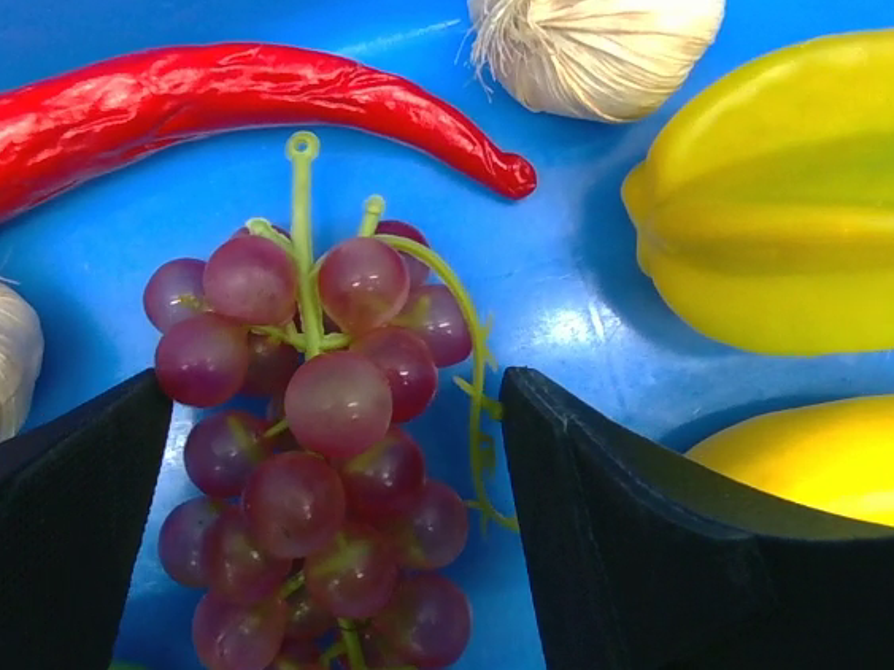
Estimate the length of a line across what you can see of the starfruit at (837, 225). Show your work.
Actual span ≈ 5.9 cm
Edges: (823, 36), (847, 351)
Apparent span = √((847 - 823)² + (351 - 36)²) = 316 px
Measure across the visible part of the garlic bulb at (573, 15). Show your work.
Actual span ≈ 4.8 cm
Edges: (470, 15), (723, 15)
Apparent span = 723 - 470 = 253 px
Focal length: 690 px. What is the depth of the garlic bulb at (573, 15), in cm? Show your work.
Depth = focal length × actual span / apparent span = 690 × 4.8 / 253 = 13.1 cm
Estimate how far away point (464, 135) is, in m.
0.15
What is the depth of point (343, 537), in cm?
12.4
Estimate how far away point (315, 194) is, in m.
0.17
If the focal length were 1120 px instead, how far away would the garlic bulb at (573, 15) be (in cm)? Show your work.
Depth = focal length × actual span / apparent span = 1120 × 4.8 / 253 = 21.2 cm
